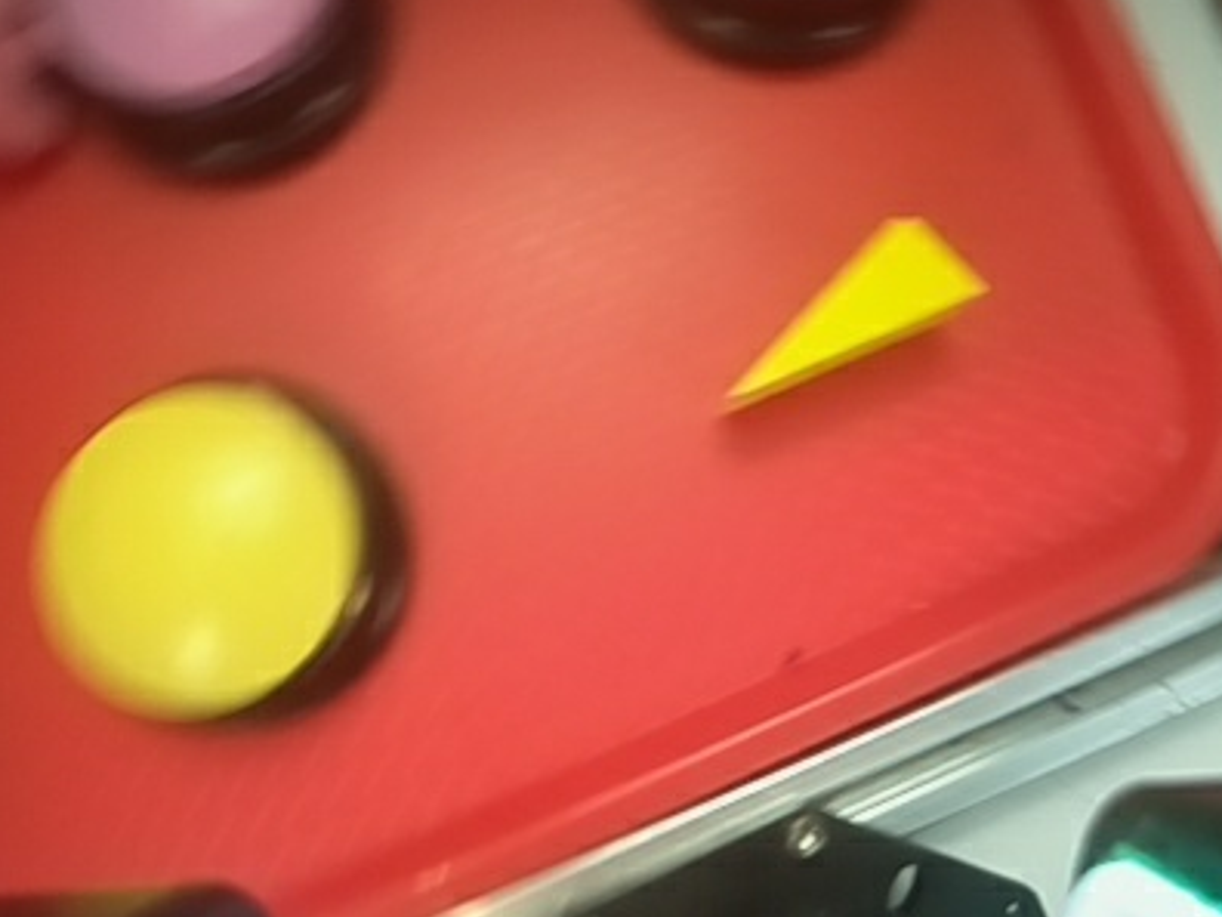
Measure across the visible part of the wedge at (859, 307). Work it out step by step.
Real size: about 6.6 cm
Edges: (726, 397), (949, 248)
Apparent size = sqrt((949 - 726)^2 + (397 - 248)^2) = 268 px
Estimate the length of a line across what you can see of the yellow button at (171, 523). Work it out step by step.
Real size: about 7.1 cm
Edges: (89, 441), (307, 659)
Apparent size = sqrt((307 - 89)^2 + (659 - 441)^2) = 308 px
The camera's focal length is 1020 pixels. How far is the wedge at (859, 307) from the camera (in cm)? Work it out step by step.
Distance from the camera = focal length * real size / apparent size = 1020 * 6.6 / 268 = 25.1 cm
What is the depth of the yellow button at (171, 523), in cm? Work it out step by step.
Distance from the camera = focal length * real size / apparent size = 1020 * 7.1 / 308 = 23.5 cm
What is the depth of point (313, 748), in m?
0.261
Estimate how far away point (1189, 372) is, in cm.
28.0
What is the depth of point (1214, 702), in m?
0.285
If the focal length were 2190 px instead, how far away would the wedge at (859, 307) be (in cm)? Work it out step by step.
Distance from the camera = focal length * real size / apparent size = 2190 * 6.6 / 268 = 53.9 cm
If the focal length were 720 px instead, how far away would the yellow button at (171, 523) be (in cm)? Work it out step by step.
Distance from the camera = focal length * real size / apparent size = 720 * 7.1 / 308 = 16.6 cm
